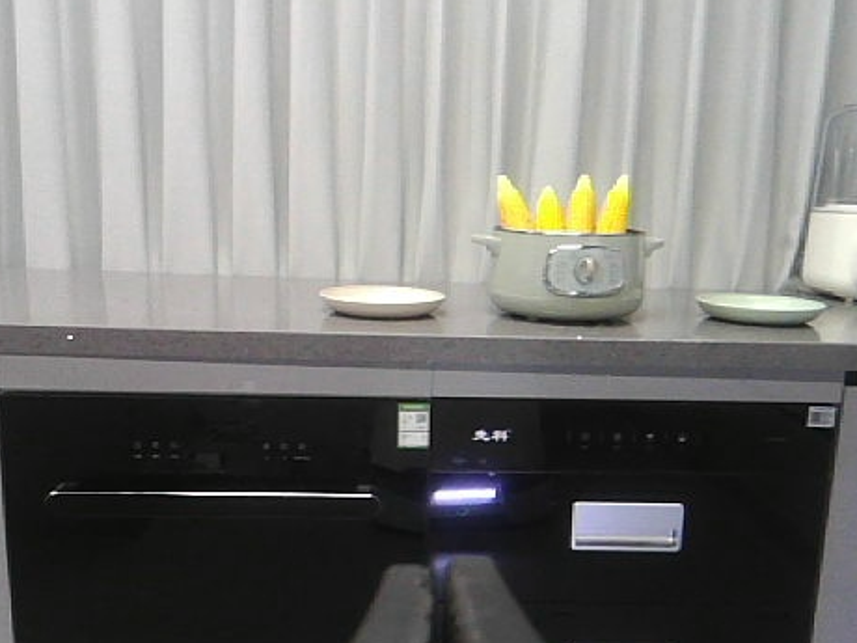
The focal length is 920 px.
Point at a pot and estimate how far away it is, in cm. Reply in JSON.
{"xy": [574, 276], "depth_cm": 133.1}
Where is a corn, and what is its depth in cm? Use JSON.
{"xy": [513, 205], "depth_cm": 143.9}
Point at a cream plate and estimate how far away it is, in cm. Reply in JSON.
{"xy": [736, 308], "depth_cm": 141.8}
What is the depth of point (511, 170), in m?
1.834
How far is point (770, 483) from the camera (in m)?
1.346
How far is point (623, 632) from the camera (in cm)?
138.8
